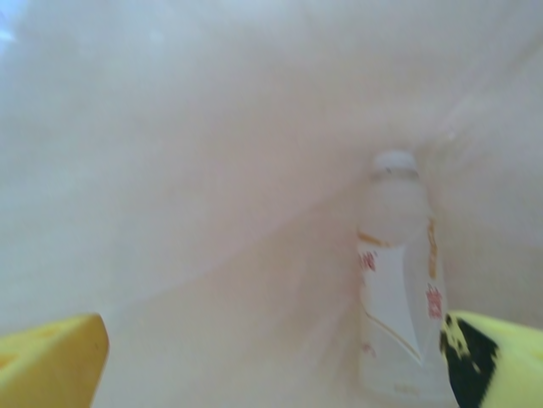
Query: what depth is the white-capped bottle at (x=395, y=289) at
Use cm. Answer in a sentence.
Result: It's roughly 25.4 cm from the lens.
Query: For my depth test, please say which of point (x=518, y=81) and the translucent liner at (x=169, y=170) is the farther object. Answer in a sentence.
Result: The translucent liner at (x=169, y=170) sits farther back.
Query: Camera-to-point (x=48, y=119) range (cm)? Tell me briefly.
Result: 52.5 cm, roughly.
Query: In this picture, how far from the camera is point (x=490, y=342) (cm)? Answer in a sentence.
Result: The depth is 7.3 cm.
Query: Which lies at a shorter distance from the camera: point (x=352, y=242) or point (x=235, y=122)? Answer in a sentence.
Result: Point (x=352, y=242) sits closer.
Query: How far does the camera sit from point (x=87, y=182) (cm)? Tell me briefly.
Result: Looks like 47.9 cm.
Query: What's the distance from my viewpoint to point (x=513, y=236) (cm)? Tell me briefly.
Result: Maybe 29.5 cm.
